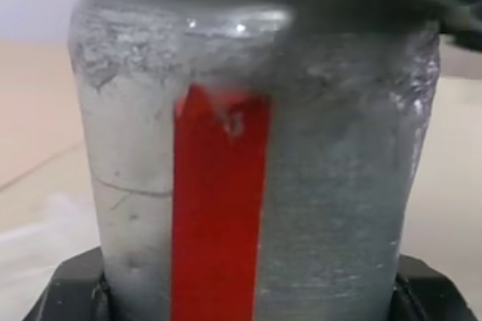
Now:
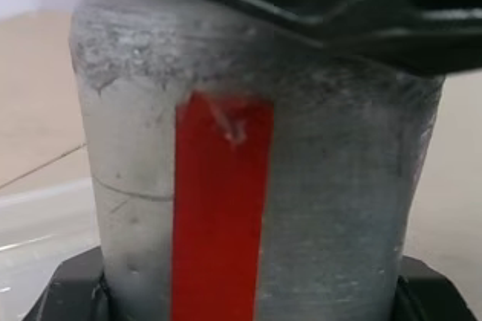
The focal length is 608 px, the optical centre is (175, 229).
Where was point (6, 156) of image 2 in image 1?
out of view
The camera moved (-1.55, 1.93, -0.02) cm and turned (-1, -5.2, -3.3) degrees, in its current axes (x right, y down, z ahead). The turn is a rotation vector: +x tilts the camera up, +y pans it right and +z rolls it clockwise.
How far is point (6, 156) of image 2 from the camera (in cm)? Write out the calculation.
In image 1: out of view, so can't triangulate
Estimated depth ~ 39.0 cm
